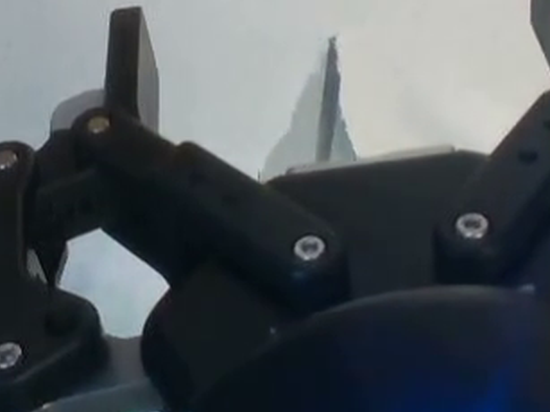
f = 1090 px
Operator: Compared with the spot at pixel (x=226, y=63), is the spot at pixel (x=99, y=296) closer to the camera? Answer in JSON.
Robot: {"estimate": false}
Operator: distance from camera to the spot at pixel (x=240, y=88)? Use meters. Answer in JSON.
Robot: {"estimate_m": 0.591}
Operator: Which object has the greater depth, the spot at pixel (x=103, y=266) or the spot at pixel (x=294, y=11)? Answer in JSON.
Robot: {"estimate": "spot at pixel (x=103, y=266)"}
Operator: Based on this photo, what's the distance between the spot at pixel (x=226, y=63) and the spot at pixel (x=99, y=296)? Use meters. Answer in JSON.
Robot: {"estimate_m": 0.197}
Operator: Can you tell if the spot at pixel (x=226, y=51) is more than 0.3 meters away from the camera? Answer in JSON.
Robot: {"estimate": true}
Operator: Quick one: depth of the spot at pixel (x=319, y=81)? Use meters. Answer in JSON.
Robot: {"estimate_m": 0.589}
